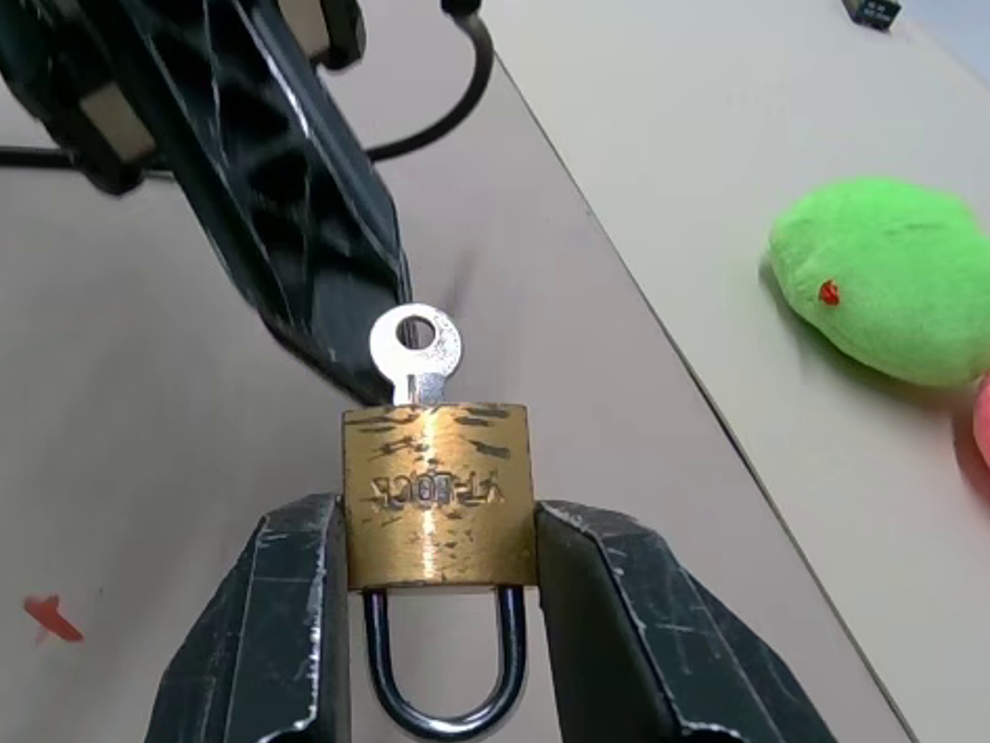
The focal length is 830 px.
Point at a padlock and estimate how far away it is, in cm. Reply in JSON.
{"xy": [440, 501], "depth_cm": 10.1}
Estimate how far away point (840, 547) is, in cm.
24.8
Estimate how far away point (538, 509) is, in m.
0.105
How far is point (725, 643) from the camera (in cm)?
6.7
